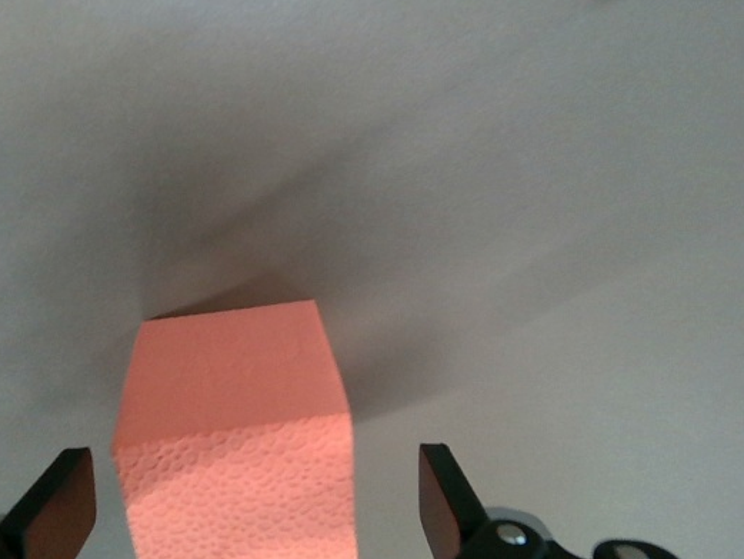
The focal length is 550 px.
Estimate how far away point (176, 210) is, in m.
0.171
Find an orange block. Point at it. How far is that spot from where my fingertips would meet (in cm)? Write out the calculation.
Where the fingertips would meet: at (257, 455), depth ≈ 16.4 cm
Orange block: at (234, 441), depth ≈ 12.9 cm
Forward = object depth - fingertip depth = 12.9 - 16.4 = -3.5 cm
Right of the fingertips ≈ -0.3 cm
Down from the fingertips ≈ -1.6 cm
Straight-line distance = √(forward² + right² + down²) = √((-3.5)² + (-0.3)² + (-1.6)²) = 3.9 cm
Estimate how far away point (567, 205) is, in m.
0.184
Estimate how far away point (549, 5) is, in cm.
15.8
